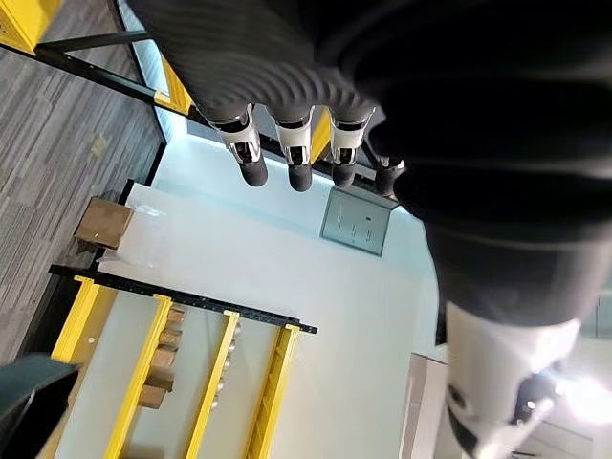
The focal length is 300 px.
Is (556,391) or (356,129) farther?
(356,129)

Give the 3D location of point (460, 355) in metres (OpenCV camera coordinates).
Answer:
(0.032, 0.024, 0.066)

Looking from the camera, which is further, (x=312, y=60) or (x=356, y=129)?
(x=356, y=129)

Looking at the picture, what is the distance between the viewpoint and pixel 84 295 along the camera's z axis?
1.435 metres

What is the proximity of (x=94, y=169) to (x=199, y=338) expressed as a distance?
1084 millimetres

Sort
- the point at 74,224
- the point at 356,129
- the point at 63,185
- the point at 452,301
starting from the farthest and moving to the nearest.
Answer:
1. the point at 74,224
2. the point at 63,185
3. the point at 356,129
4. the point at 452,301

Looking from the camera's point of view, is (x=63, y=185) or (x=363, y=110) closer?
(x=363, y=110)

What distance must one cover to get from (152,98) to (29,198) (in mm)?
782

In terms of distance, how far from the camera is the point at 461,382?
68 mm

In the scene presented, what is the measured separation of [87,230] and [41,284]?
33.4 cm

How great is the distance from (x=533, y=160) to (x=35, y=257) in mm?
1741

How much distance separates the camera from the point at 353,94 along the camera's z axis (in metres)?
0.086

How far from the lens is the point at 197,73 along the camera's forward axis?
0.263 ft

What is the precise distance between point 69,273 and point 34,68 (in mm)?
885

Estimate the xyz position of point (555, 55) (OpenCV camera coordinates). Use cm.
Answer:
(3.3, -2.6, 4.1)

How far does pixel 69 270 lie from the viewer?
57.49 inches

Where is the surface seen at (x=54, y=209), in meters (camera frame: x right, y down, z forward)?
(-1.140, -0.163, 1.330)

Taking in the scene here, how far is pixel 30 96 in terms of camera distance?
3.406 ft

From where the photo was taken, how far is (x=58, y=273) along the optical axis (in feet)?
4.712

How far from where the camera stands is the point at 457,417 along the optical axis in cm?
7.1

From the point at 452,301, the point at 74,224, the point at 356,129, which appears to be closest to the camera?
the point at 452,301

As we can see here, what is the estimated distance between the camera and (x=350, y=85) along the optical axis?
0.075 metres

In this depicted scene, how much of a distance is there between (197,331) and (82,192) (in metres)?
0.960
